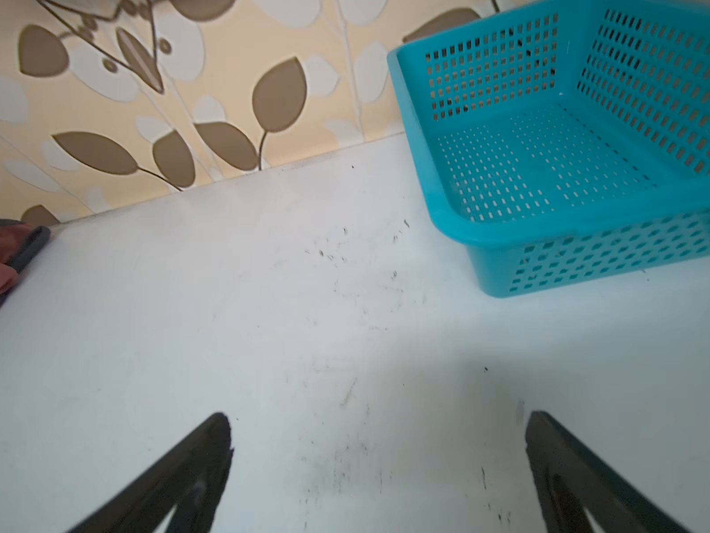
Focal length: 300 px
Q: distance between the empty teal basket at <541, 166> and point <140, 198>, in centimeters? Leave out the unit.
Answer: 67.2
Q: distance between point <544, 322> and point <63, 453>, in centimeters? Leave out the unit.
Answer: 39.4
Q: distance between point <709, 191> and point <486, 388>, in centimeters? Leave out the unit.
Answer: 14.7
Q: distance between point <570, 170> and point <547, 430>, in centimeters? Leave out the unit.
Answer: 30.4
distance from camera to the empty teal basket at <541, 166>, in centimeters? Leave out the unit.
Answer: 30.8
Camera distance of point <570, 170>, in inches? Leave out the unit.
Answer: 11.5
